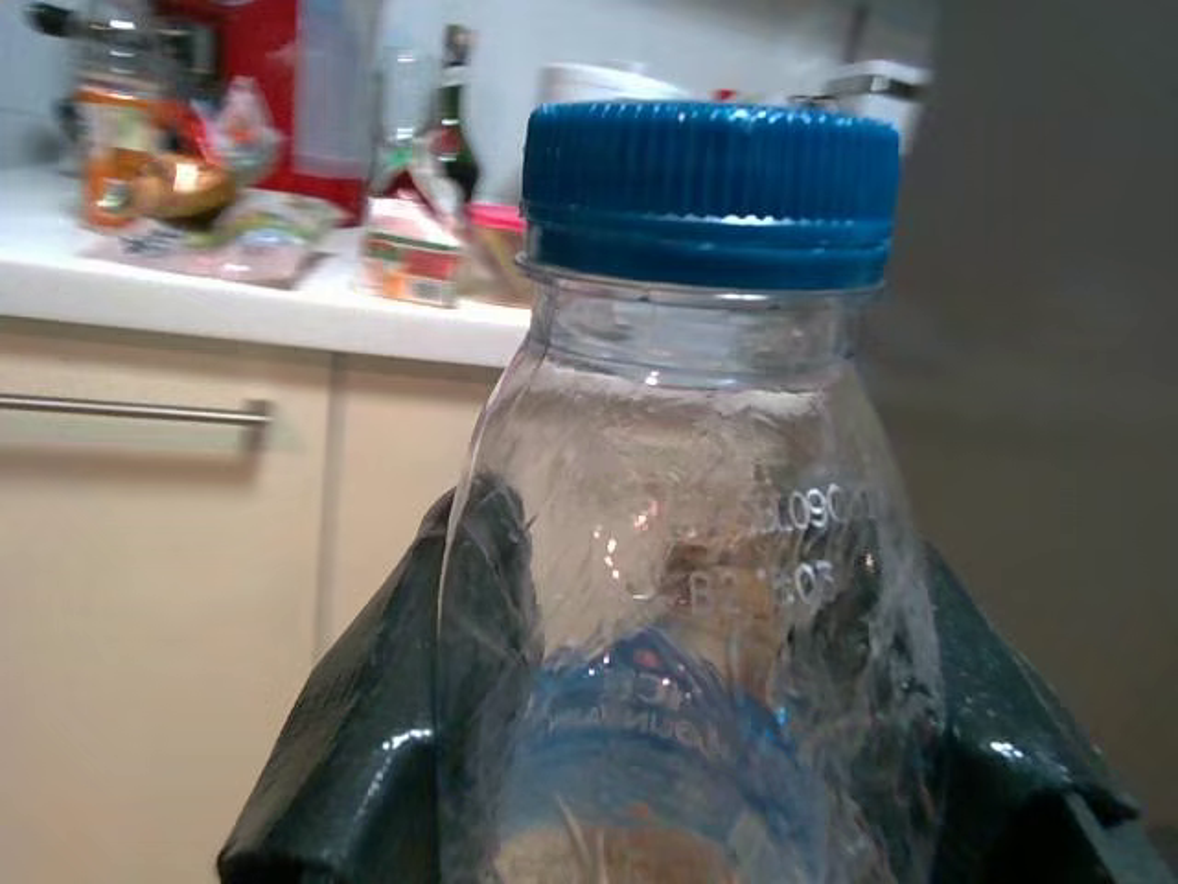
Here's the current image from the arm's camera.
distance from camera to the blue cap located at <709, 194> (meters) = 0.06
